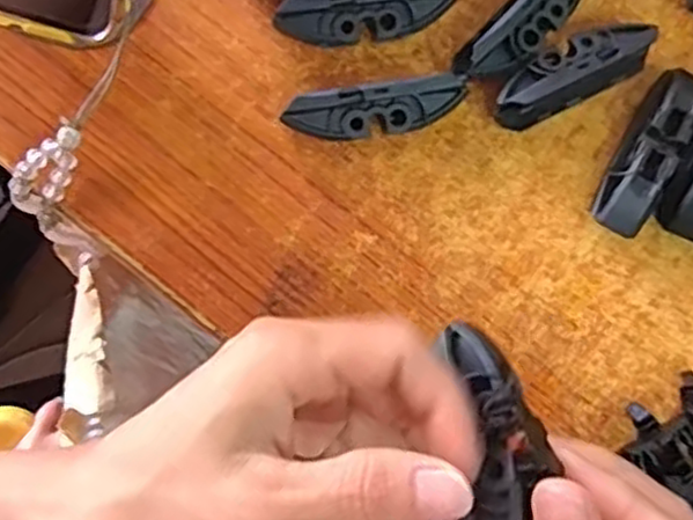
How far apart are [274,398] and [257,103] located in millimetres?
145

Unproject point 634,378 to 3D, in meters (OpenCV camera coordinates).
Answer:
(0.110, 0.045, 0.314)

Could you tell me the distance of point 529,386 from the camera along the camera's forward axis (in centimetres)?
31.0

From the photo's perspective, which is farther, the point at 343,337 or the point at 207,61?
the point at 207,61

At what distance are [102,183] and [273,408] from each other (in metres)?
0.141

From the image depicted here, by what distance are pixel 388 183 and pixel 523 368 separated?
0.089 metres

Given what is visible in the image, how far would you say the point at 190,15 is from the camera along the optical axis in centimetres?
32.6

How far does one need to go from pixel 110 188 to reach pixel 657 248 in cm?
21.9

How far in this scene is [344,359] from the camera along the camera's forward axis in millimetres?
223

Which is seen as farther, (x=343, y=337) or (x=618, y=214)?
(x=618, y=214)

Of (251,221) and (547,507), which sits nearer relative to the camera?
(547,507)

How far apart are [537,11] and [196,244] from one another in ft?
0.536

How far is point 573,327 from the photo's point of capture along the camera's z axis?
315mm

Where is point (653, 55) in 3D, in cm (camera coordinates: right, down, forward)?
(12.8, -8.5, 33.2)

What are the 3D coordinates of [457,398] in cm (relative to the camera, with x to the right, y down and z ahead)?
(3.1, 3.8, 22.4)

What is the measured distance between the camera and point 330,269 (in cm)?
31.3

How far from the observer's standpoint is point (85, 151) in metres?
0.313

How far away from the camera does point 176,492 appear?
0.699 feet

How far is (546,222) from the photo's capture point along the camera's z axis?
320mm

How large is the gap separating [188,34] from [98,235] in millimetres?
91

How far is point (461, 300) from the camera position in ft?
1.031
